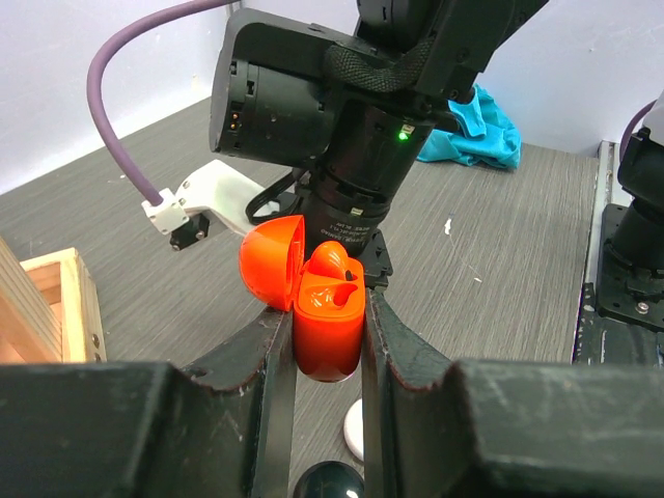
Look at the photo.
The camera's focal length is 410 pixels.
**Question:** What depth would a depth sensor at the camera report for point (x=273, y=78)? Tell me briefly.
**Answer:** The estimated depth of point (x=273, y=78) from the camera is 185 mm.

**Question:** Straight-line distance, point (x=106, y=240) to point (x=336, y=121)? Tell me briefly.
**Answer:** Between point (x=106, y=240) and point (x=336, y=121), the distance is 380 mm.

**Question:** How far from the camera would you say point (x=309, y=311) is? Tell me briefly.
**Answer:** Point (x=309, y=311) has a depth from the camera of 109 mm.

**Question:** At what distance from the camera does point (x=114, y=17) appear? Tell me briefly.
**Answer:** Relative to the camera, point (x=114, y=17) sits at a depth of 634 mm.

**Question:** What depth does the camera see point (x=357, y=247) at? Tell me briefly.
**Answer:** Along the camera's viewing axis, point (x=357, y=247) is 267 mm out.

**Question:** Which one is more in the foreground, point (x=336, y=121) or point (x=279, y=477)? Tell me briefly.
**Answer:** Measured from the camera, the closer of point (x=336, y=121) and point (x=279, y=477) is point (x=279, y=477).

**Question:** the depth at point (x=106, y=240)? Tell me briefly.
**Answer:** Point (x=106, y=240) lies at roughly 470 mm from the camera.

